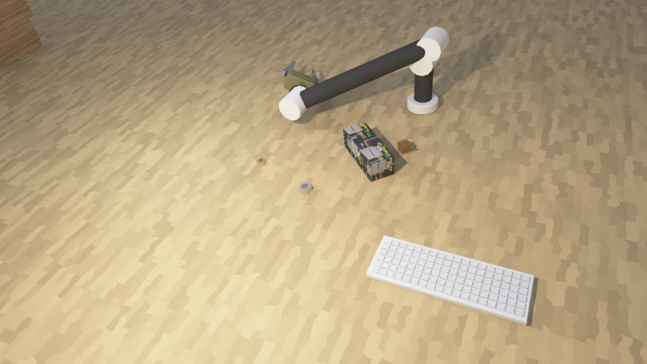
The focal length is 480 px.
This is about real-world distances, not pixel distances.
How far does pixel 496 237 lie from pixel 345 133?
1.782 feet

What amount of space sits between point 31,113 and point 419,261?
5.337 feet

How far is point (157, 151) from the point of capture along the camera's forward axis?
160.2 cm

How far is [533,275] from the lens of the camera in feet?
3.544

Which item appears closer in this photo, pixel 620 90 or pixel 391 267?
pixel 391 267

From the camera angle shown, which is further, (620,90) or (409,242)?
(620,90)

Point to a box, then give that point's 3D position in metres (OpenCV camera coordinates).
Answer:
(369,152), at (0.133, -0.087, 1.385)

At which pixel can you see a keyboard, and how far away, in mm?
(453,279), 1089 mm

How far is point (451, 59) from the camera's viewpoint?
189.0cm

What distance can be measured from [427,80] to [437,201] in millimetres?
462

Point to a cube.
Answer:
(404, 146)

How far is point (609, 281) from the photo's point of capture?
106.7cm

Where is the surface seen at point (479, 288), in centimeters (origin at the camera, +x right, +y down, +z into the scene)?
(34.8, 23.7, 106.4)

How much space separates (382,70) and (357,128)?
200mm

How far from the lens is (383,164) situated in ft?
4.474

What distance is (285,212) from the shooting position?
1.325 meters

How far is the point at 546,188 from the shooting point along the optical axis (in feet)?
4.281

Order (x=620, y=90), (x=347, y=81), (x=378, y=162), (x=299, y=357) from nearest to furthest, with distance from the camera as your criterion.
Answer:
(x=299, y=357) → (x=378, y=162) → (x=347, y=81) → (x=620, y=90)

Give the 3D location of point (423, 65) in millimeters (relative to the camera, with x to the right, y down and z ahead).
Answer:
(316, -368, 1507)

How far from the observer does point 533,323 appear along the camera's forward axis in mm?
1006
